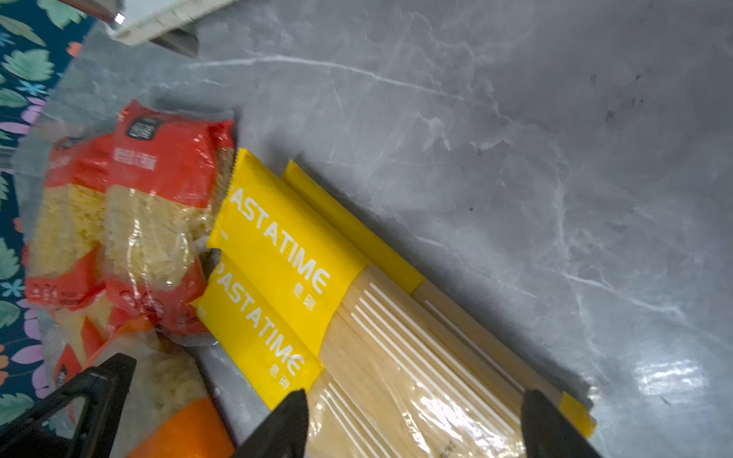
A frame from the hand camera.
Pixel (663,142) — depth (centimeters)? around 13.8 cm
Measure pixel (52,53) to pixel (663,142), straight line. Give it in centimeters. around 81.7 cm
Can you estimate how far pixel (194,37) is from pixel (387,194) (centimeters)? around 28.9 cm
Kindly provide the distance between pixel (590,82) and pixel (590,193). Give it in centimeters. around 5.9 cm
Roughly how much farther back than pixel (590,82) is pixel (387,194) (centimeters)? around 7.5 cm
Could you figure out which of pixel (194,37) and pixel (590,193) is farther away? pixel (194,37)
